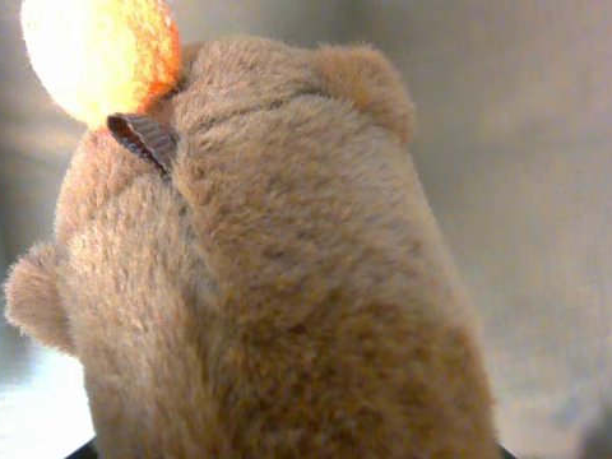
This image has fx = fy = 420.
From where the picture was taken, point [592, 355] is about 256 mm away.
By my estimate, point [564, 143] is 257 mm from the camera.
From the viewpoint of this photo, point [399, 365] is 68 mm away.
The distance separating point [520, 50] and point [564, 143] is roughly 64 mm.
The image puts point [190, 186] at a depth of 76 mm.
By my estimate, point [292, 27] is 248 mm from the camera.
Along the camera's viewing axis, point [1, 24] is 238 mm out.
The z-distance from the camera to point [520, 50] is 256 mm.
